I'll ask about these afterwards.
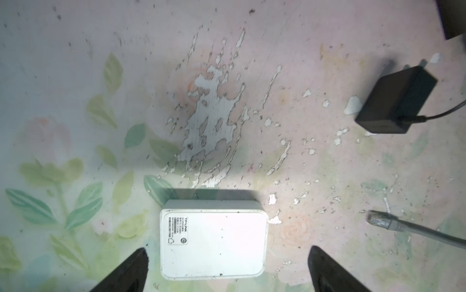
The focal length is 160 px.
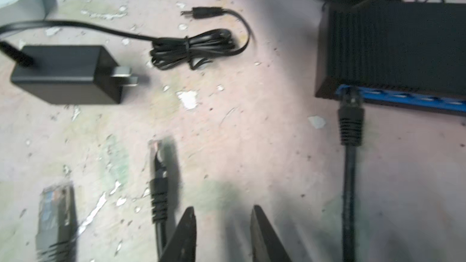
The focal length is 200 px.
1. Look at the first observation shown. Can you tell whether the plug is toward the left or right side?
Right
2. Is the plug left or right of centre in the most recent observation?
Left
